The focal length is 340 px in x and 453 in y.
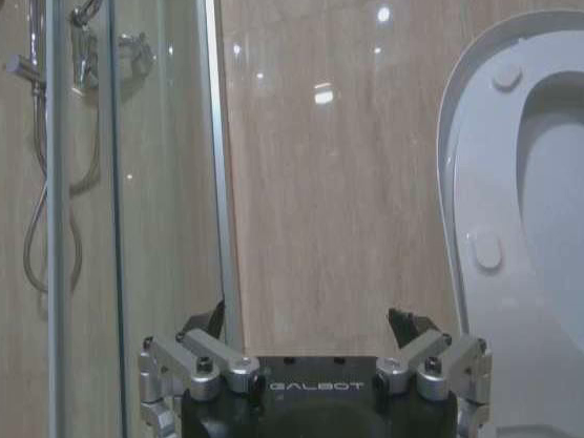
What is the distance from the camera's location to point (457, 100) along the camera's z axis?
1.713 feet

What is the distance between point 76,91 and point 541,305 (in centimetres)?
60.5

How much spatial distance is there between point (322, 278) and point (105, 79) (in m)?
0.53

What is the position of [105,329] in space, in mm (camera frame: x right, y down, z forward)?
(-223, 98, 410)

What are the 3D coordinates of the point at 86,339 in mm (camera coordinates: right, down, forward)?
(-235, 103, 390)

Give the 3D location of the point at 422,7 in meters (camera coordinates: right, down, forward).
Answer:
(0.322, -0.393, 0.829)

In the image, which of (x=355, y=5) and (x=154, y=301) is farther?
(x=355, y=5)

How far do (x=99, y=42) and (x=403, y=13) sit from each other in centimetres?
68.9

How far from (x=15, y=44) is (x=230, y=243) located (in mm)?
788

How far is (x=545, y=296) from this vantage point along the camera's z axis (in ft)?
1.29

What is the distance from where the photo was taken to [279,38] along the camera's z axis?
0.88 metres

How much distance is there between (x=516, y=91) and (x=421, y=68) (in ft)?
1.16

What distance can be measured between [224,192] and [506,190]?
572mm

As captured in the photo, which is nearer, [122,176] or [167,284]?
[122,176]

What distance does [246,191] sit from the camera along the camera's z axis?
850mm

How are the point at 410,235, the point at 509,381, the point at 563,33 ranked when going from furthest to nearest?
the point at 410,235 > the point at 563,33 > the point at 509,381

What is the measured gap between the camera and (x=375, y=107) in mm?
826

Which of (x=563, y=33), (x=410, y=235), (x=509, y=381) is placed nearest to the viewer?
(x=509, y=381)

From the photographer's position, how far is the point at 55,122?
417 millimetres

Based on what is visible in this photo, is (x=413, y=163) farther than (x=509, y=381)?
Yes

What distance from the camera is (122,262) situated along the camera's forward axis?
438 millimetres

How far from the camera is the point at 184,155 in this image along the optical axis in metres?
0.67

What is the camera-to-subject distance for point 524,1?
0.78 m
